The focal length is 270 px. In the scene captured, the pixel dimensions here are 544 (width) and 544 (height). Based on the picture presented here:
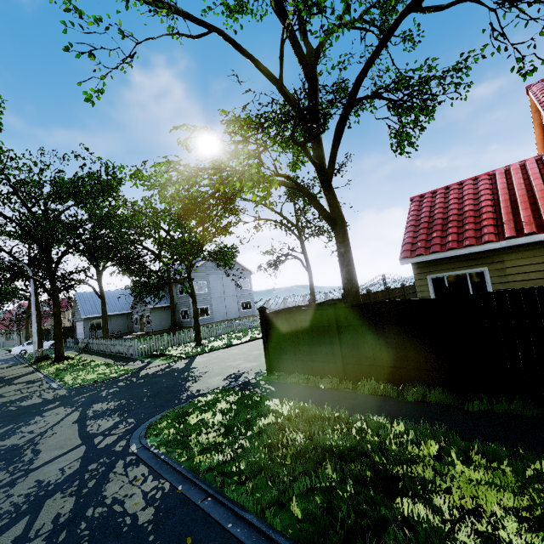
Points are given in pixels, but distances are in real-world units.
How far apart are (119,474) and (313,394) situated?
4.39m

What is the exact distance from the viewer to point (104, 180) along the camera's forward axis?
1287 centimetres

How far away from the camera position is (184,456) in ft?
16.4

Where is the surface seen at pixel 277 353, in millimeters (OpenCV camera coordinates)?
(188, 2761, 9250)

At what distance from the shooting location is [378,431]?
478 cm

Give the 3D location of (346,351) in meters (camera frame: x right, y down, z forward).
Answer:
(2.04, 2.18, 7.46)

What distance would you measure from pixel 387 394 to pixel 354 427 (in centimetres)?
187

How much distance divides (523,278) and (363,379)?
22.9 ft

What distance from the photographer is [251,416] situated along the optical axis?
6.15m

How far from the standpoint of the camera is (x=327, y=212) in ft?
36.3

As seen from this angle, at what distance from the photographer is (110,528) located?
353cm

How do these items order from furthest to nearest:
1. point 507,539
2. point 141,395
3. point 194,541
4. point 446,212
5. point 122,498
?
1. point 446,212
2. point 141,395
3. point 122,498
4. point 194,541
5. point 507,539

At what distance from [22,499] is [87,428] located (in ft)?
8.79

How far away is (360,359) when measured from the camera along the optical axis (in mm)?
7168

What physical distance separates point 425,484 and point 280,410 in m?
3.07

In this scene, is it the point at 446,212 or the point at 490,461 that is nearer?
the point at 490,461

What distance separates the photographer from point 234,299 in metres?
36.4

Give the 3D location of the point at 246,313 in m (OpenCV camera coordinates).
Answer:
(-3.57, 5.67, 37.44)

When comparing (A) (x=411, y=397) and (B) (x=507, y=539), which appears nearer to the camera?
(B) (x=507, y=539)

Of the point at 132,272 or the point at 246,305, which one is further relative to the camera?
the point at 246,305

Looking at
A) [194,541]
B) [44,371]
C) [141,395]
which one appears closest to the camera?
[194,541]

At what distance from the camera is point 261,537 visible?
3.10 m

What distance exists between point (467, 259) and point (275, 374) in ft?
27.3
